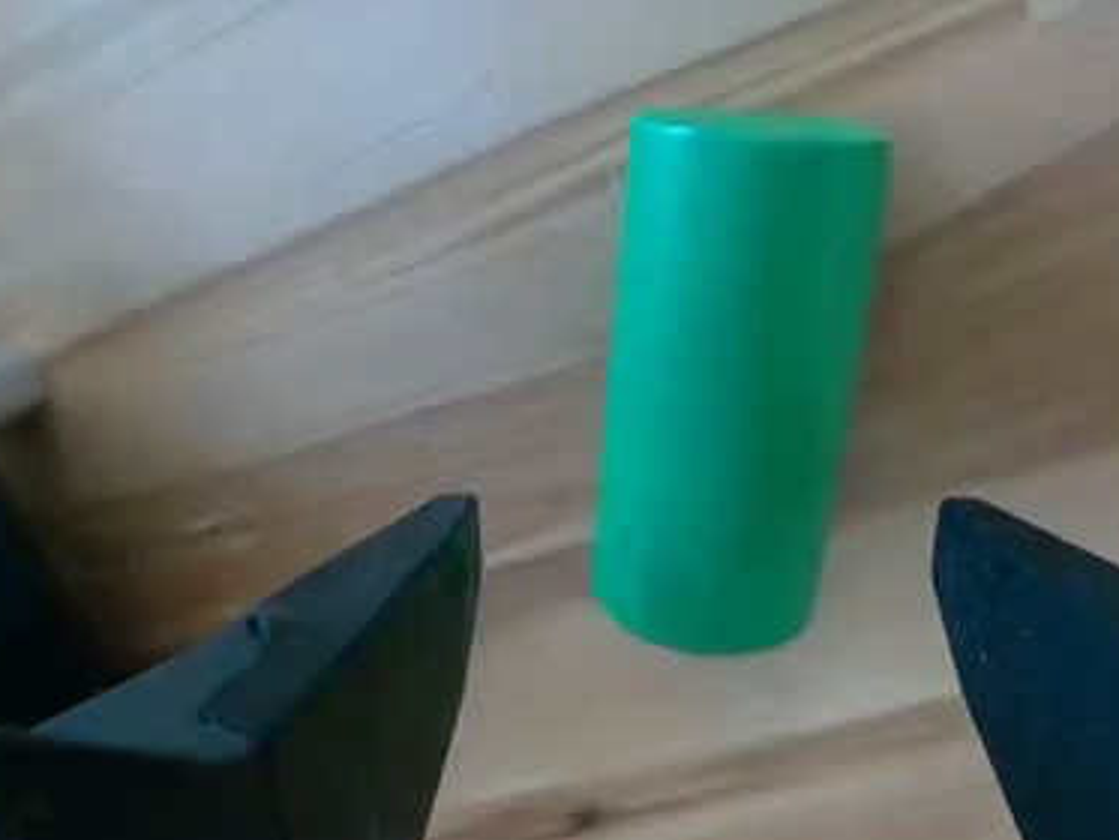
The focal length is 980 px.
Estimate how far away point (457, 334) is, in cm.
14.0
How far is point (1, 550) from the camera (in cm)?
13.7
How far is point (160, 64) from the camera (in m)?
0.13
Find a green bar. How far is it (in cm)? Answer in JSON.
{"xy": [754, 187], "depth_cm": 10.3}
